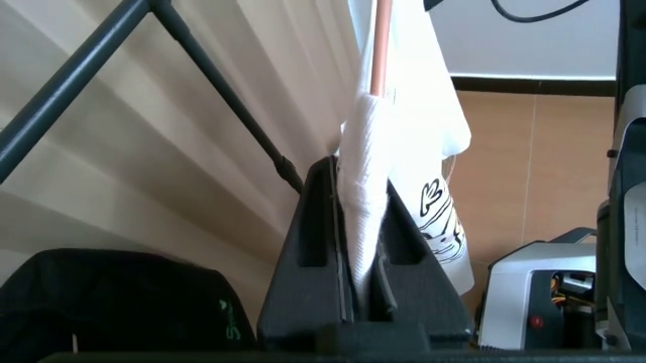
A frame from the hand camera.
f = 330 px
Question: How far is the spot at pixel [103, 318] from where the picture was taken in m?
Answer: 0.40

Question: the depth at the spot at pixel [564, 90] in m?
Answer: 1.35

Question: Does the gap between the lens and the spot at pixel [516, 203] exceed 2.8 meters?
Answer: No.

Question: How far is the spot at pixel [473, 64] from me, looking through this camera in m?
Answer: 1.43

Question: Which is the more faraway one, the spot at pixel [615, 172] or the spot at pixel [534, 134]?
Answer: spot at pixel [534, 134]

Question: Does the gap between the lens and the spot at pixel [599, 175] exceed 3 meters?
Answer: No.

